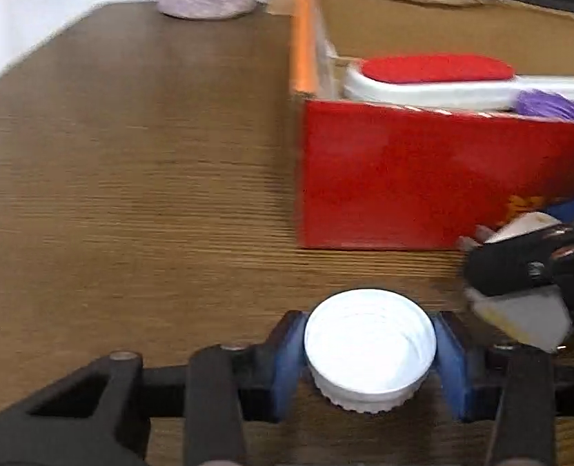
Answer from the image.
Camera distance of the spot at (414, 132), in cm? 17.9
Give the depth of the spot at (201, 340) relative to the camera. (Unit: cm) 18.4
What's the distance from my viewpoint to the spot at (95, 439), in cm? 6.9
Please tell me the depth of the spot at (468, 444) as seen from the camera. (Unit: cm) 14.8
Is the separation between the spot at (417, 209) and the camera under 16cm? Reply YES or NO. NO
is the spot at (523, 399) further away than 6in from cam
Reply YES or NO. NO
